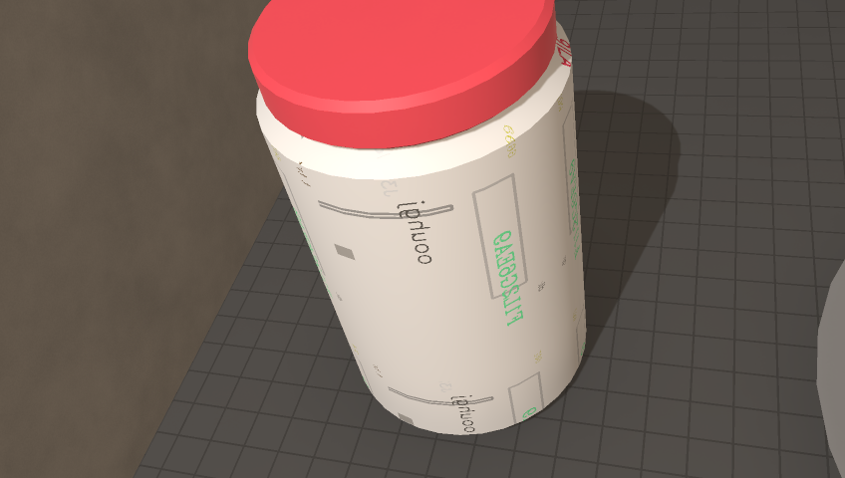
Checking the jar @ (434, 194) against the surface at (421, 418), the one with less depth is the jar @ (434, 194).
The range from the camera to the surface at (557, 88) is 212mm.
Between the surface at (577, 220) and the surface at (730, 73), the one that lies farther from the camera is the surface at (730, 73).
